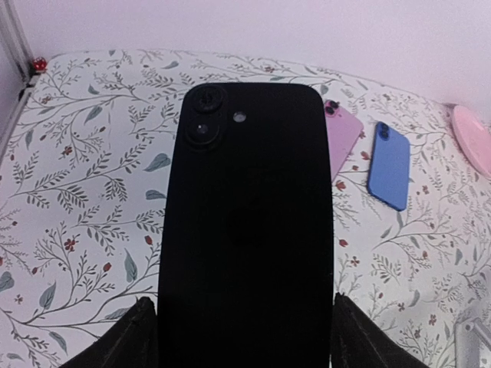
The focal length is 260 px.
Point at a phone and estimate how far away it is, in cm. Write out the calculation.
Position in the image: (246, 275)
Edges: (164, 225), (332, 225)
Apparent size = 332 - 164 = 168 px
True size ≈ 7.0 cm
Distance = focal length · true size / apparent size = 260 · 7.0 / 168 = 10.8 cm
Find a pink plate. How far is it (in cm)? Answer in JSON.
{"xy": [464, 119], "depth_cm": 46.5}
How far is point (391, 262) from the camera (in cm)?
28.1
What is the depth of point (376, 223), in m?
0.301
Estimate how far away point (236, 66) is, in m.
0.377
